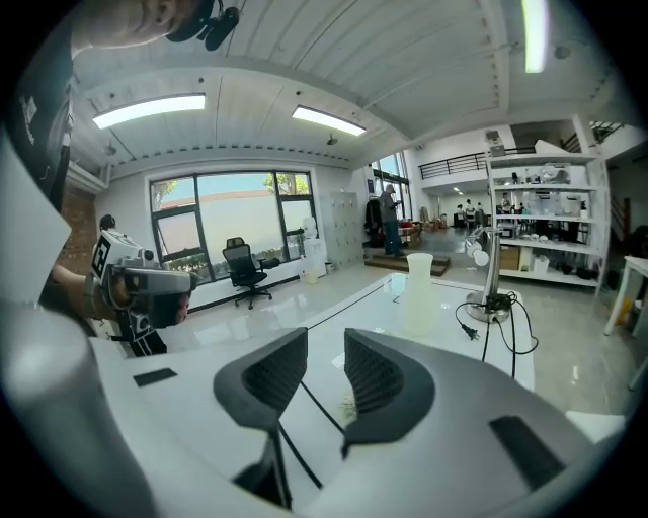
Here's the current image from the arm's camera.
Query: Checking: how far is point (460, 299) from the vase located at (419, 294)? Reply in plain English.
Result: The vector from point (460, 299) to the vase located at (419, 294) has a length of 27.4 cm.
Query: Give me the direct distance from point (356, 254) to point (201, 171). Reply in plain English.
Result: Measured in 3D, the distance from point (356, 254) to point (201, 171) is 383.0 cm.
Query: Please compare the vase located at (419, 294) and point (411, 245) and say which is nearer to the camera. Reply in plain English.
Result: The nearer to the camera, of the vase located at (419, 294) and point (411, 245), is the vase located at (419, 294).
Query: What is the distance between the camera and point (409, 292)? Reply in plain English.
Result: The range from the camera to point (409, 292) is 34.2 cm.
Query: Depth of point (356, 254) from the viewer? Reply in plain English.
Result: The z-distance from the camera to point (356, 254) is 370.9 cm.
